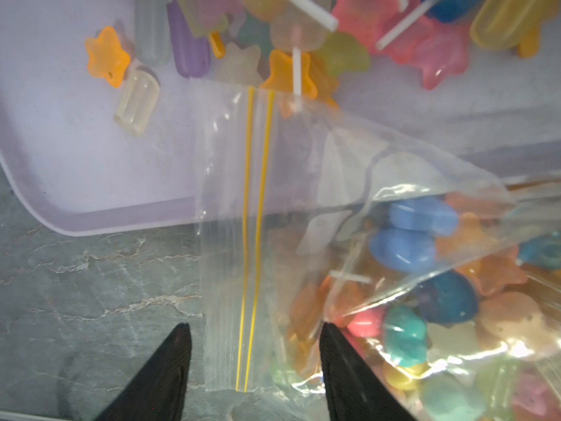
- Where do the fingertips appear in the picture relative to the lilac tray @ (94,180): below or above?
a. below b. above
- a
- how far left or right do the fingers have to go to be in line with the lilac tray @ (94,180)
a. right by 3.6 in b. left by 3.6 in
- b
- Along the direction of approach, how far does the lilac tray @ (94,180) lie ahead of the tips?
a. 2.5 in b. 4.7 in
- a
